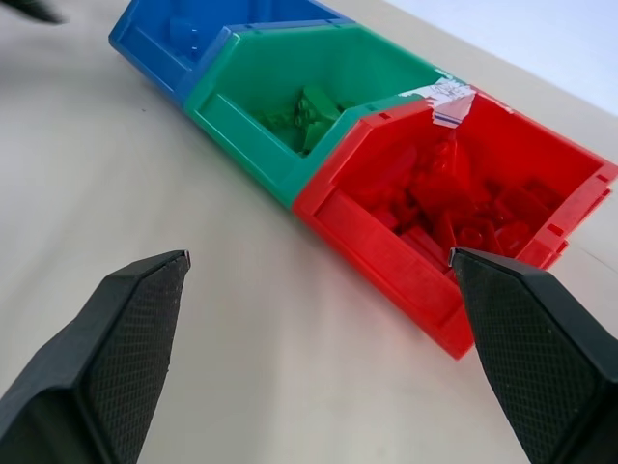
Q: distance between the small white sticker near column 446, row 100 and the red bin near column 386, row 245?
The distance separating the small white sticker near column 446, row 100 and the red bin near column 386, row 245 is roughly 0.127 meters.
Check: the red bin near column 386, row 245 nearer than 0.42 meters to camera? Write 1 for yes and 0 for no.
1
So is the small white sticker near column 446, row 100 further from the camera than 0.21 meters, would you say? Write 1 for yes and 0 for no.
1
For this image, determine the depth of the spot at column 223, row 144.
Along the camera's viewing axis, the spot at column 223, row 144 is 0.259 meters out.
How much greater is the camera distance to the spot at column 302, row 100 than to the spot at column 174, row 323?
The camera's distance to the spot at column 302, row 100 is greater than its distance to the spot at column 174, row 323 by 0.230 meters.
More than 0.2 meters between the camera and the spot at column 518, row 333? Write 1 for yes and 0 for no.
0
which of the spot at column 336, row 219 and the spot at column 518, row 326 does the camera see from farther away
Looking at the spot at column 336, row 219 and the spot at column 518, row 326, the one further back is the spot at column 336, row 219.
is the spot at column 550, row 379 closer than 0.039 meters to the camera
Write 1 for yes and 0 for no.
0
